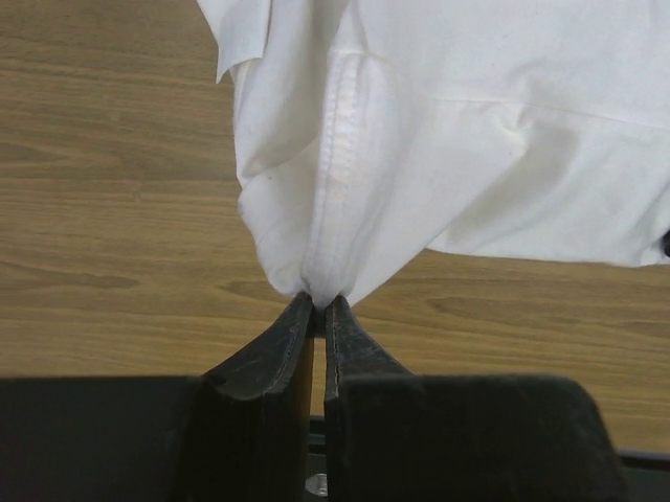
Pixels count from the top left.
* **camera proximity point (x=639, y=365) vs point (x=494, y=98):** point (x=494, y=98)
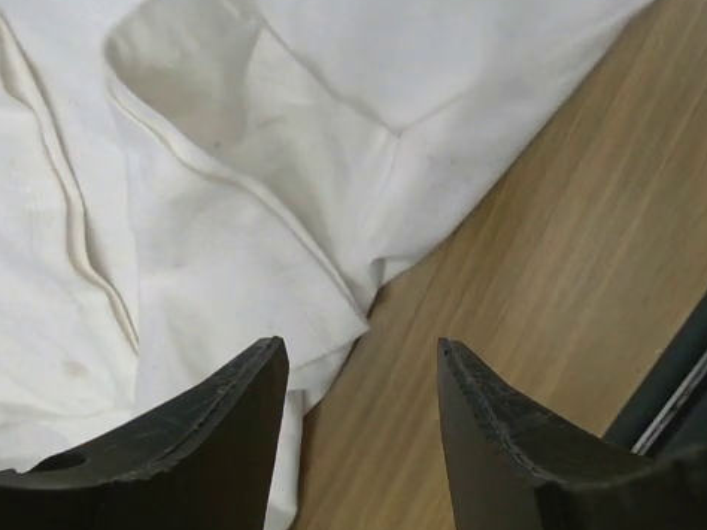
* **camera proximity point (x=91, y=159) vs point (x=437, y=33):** point (x=437, y=33)
